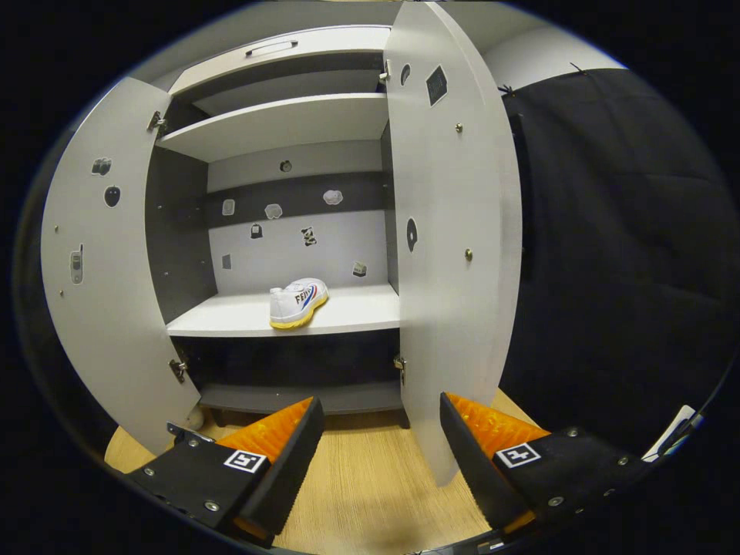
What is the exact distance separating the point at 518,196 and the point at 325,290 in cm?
46.1

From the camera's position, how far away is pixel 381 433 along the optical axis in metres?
0.461

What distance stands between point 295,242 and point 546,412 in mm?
1293

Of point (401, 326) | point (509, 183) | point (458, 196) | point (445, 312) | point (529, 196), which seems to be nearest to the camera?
point (509, 183)

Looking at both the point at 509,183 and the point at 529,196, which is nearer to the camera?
the point at 509,183

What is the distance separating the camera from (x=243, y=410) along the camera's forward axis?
15.50 inches

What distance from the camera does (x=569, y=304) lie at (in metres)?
0.705

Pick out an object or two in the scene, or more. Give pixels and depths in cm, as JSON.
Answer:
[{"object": "matching shoe", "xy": [298, 302], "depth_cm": 37.7}]

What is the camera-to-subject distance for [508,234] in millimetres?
117

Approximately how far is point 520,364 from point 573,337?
0.303 meters

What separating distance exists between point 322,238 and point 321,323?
31.3 centimetres

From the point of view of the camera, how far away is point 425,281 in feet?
0.832

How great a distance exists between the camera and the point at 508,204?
0.112 meters

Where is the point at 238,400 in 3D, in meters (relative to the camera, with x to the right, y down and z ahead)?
(-0.293, 0.304, 0.417)

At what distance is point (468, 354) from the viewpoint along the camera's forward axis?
0.534 feet

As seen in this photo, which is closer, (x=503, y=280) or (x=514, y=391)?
(x=503, y=280)

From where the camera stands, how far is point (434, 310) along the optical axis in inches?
9.12

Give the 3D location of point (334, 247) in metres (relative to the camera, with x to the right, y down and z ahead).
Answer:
(-0.094, -0.092, 0.643)
